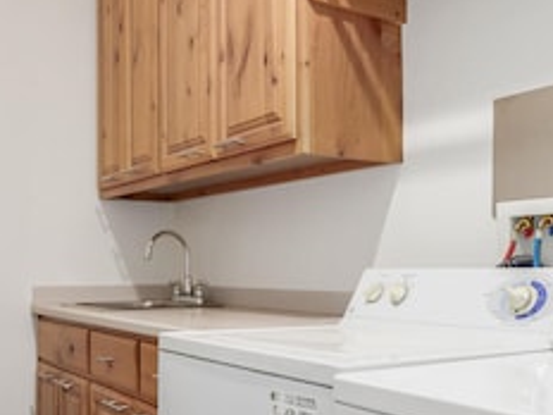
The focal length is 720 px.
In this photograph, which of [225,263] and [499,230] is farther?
[225,263]

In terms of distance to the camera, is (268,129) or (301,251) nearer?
(268,129)

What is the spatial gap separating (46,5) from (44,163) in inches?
25.5

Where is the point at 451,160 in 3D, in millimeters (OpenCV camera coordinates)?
(460, -116, 1856)

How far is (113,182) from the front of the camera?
9.77ft

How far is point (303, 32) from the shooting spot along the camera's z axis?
6.16 feet

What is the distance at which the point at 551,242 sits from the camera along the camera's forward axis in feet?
5.09

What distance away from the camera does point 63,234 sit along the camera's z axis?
3064 millimetres

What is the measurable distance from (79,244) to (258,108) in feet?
4.68

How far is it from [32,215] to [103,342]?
997 mm

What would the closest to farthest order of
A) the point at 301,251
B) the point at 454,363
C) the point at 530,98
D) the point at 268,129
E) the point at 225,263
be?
the point at 454,363 → the point at 530,98 → the point at 268,129 → the point at 301,251 → the point at 225,263

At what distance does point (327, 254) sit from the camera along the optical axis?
89.9 inches

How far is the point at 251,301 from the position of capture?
267 centimetres

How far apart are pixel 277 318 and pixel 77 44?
5.33ft

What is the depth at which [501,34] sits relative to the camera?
68.5 inches

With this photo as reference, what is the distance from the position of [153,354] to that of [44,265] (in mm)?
1320

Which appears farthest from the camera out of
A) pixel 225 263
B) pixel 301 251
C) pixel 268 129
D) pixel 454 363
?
pixel 225 263

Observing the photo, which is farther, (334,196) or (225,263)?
(225,263)

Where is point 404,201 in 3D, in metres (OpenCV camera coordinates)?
(0.36, -0.01, 2.00)

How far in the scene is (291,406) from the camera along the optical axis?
1056 millimetres

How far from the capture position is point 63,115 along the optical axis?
122 inches

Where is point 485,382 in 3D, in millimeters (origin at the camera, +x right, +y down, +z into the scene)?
(266, 224, 879)

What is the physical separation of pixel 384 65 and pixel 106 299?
170 centimetres
